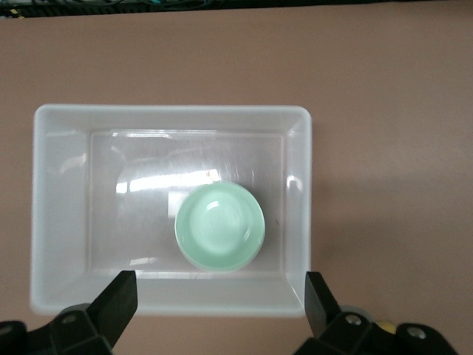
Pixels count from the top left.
What move do the gripper fingers need, in their own frame, to reach the box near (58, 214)?
=> 22.3 cm left, 0.1 cm up and 20.3 cm forward, relative to the hand.
For alignment with the bowl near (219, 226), would you move the gripper left or right?
=> My answer: left.
Compute the distance along the gripper's forward axis from the finger tips to the bowl.
=> I'd say 26.3 cm.
